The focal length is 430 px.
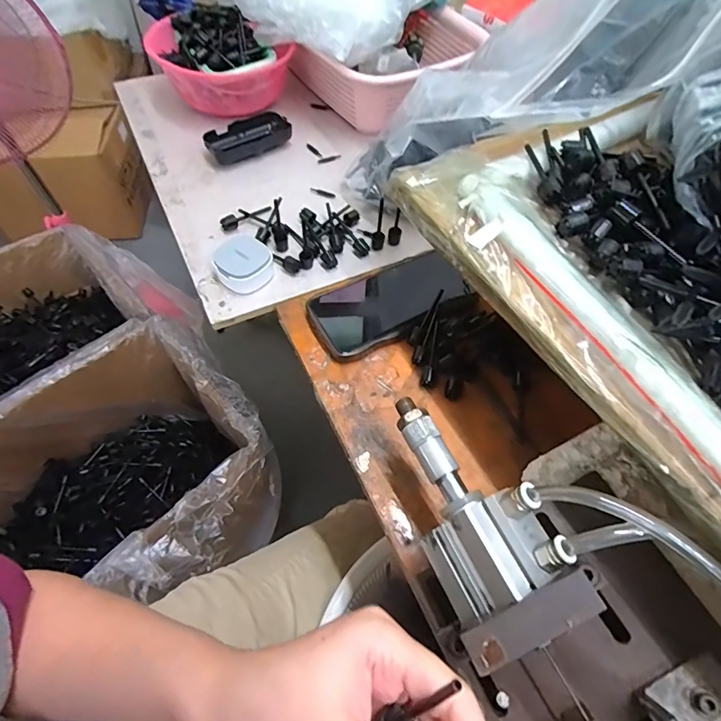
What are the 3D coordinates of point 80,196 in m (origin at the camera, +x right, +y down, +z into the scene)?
(-0.828, -0.484, 1.279)

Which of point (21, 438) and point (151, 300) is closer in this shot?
point (21, 438)

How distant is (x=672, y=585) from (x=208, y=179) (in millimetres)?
588

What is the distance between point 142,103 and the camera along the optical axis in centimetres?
60.2

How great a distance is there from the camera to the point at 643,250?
258 mm

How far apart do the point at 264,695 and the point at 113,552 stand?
1.554 ft

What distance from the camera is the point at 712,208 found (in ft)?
0.88

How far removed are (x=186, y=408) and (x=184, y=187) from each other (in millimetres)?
508

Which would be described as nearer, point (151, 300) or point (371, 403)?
point (371, 403)

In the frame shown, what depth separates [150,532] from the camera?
1.858 ft

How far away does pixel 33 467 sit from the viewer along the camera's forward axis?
74.5 centimetres

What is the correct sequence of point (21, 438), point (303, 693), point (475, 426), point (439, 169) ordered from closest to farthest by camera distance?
1. point (303, 693)
2. point (439, 169)
3. point (475, 426)
4. point (21, 438)

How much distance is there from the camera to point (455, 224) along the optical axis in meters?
0.31

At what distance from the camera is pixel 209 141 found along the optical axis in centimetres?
54.3

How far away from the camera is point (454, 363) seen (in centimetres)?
39.7

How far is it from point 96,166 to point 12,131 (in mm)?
524

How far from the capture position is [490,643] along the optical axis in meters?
0.21

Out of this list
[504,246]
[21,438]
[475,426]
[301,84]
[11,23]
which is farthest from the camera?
[11,23]

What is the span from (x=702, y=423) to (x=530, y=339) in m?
0.09

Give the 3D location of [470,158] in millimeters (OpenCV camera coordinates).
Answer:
(86, -158, 340)

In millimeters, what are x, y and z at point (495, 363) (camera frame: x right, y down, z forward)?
(124, 2, 397)

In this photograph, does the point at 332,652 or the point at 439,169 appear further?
the point at 439,169

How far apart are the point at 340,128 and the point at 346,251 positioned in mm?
245
